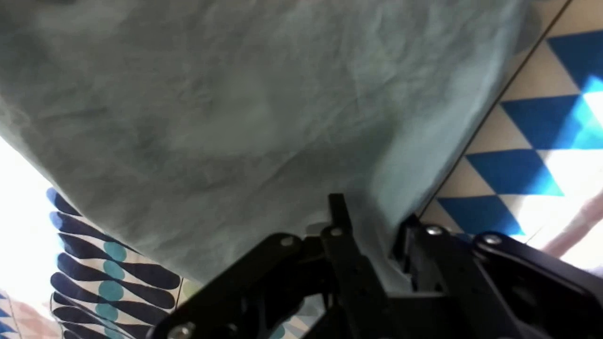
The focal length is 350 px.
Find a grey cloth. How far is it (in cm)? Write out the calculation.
Location: (199, 112)
Endpoints: (13, 146), (460, 146)
Size in pixels = 460 − 13 = 447 px
Actual size ≈ 19.7 cm
Depth = focal length × actual size / size in pixels = 350 × 19.7 / 447 = 15.4 cm
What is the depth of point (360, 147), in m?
0.151
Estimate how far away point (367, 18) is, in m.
0.126
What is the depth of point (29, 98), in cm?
15.5
